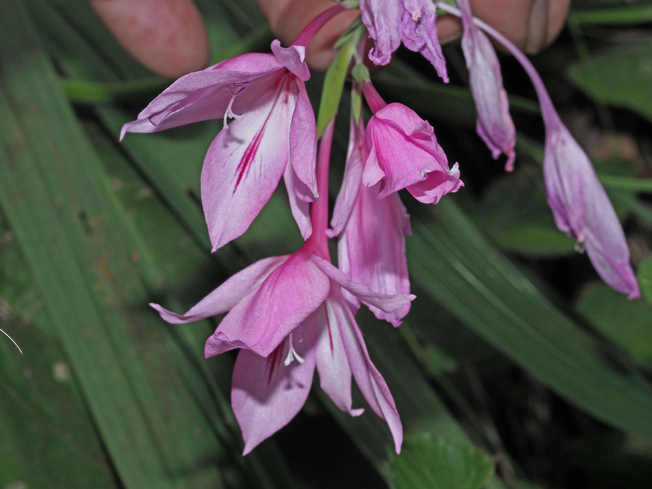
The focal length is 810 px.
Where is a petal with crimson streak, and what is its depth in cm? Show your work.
Pixel: (247, 163)
Endpoints: (213, 250), (289, 74)
Apparent size = sqrt((289 - 213)^2 + (250 - 74)^2) = 192 px
Actual size ≈ 3.4 cm
Depth = focal length * actual size / apparent size = 810 * 3.4 / 192 = 14.3 cm
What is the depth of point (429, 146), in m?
0.126
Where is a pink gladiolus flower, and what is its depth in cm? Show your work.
Pixel: (291, 334)
Endpoints: (299, 409), (328, 128)
Apparent size = sqrt((328 - 299)^2 + (409 - 128)^2) = 282 px
Actual size ≈ 5.0 cm
Depth = focal length * actual size / apparent size = 810 * 5.0 / 282 = 14.4 cm
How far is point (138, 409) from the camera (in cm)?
20.6
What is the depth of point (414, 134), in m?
0.126
